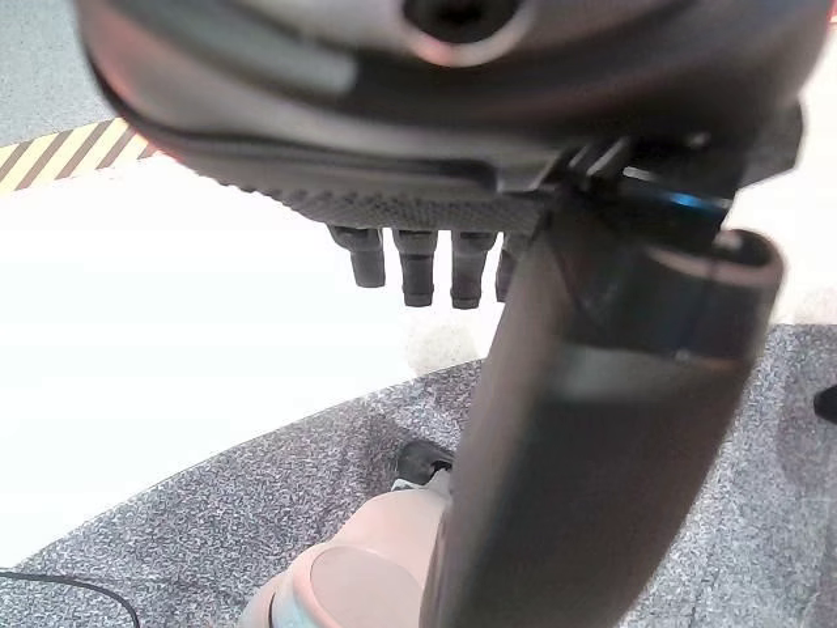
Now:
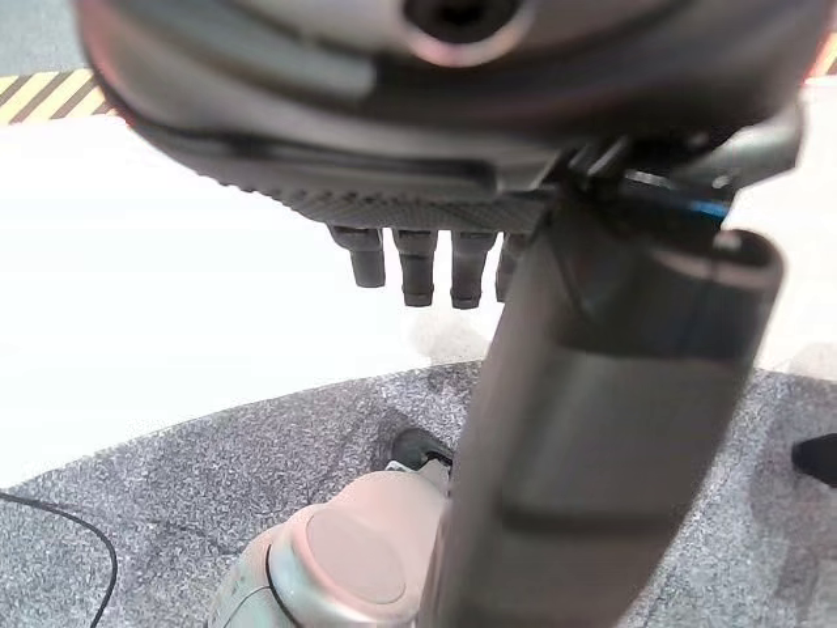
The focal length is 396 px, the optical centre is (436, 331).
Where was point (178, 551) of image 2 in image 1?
[193, 607]
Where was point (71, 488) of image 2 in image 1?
[76, 557]
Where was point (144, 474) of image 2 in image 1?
[148, 531]
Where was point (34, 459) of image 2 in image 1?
[37, 533]
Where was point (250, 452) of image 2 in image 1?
[253, 492]
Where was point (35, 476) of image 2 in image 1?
[40, 550]
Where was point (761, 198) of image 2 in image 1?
hidden
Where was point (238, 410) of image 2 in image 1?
[235, 450]
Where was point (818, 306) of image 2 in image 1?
[811, 251]
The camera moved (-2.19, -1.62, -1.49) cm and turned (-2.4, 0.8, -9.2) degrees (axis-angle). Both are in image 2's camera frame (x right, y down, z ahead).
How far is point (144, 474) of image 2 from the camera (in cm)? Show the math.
Match in image 1: (148, 531)
Lens distortion: small
With the camera's turn undone = (148, 531) rotated by (2.4, -0.8, 9.2) degrees = (118, 464)
Shift in x = 118 - 144 = -26 px
Pixels from centre = 118 - 436 = -318 px
Depth = (focal length * move right - pixels from centre * move ahead) / shift = (396 * (-2.19) - (-318) * (-1.49)) / (-26) = (-867.24 - 473.82) / (-26) = -1341.06 / (-26) = 51.6 cm
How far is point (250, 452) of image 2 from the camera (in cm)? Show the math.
Match in image 1: (253, 492)
Lens distortion: small
With the camera's turn undone = (253, 492) rotated by (2.4, -0.8, 9.2) degrees = (227, 443)
Shift in x = 227 - 250 = -23 px
Pixels from centre = 227 - 436 = -209 px
Depth = (focal length * move right - pixels from centre * move ahead) / shift = (396 * (-2.19) - (-209) * (-1.49)) / (-23) = (-867.24 - 311.41) / (-23) = -1178.65 / (-23) = 51.2 cm
